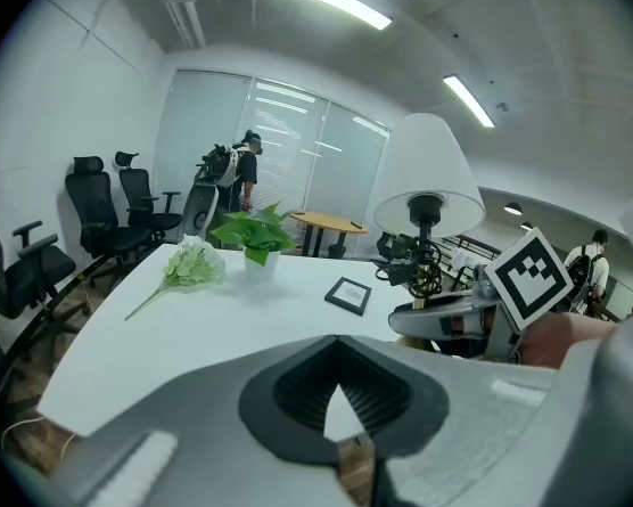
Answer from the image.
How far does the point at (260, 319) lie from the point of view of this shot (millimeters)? I'd say 337 millimeters.
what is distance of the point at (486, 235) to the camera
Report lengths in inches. 117.0 inches.
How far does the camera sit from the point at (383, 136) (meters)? The depth is 2.231 meters.
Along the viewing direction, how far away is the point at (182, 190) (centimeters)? 186.9 centimeters.
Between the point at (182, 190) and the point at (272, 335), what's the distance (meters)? Estimated: 2.462 meters.
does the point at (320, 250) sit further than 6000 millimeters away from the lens no
